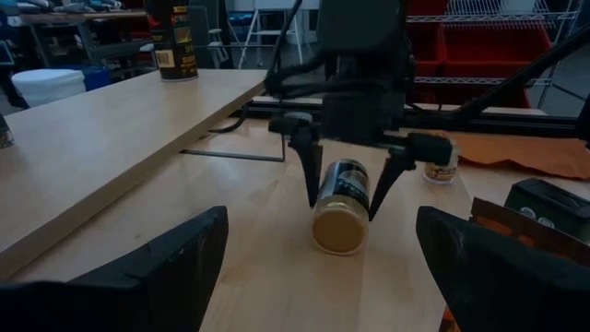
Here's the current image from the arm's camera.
Taking depth into account, the point at (x=245, y=34) and the point at (x=92, y=155) are four hundred fifty-two centimetres apart.
Along the camera's viewing axis, the point at (x=79, y=150) is twenty centimetres out.
Between the point at (x=100, y=62) and the point at (x=367, y=99), the distance is three hundred seventy-seven centimetres.
